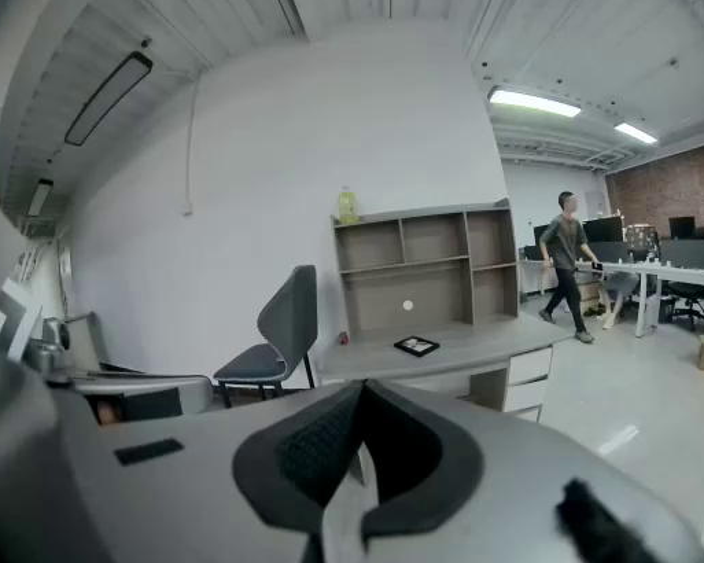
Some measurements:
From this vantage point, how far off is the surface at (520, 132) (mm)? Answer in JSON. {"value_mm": 2300}
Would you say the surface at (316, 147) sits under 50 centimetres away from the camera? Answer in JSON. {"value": false}
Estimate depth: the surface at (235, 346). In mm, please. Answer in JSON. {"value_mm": 1221}
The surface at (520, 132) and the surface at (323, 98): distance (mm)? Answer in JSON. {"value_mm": 3429}
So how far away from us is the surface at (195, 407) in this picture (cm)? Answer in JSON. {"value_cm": 12.4}
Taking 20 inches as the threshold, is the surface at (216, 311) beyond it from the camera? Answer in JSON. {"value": true}
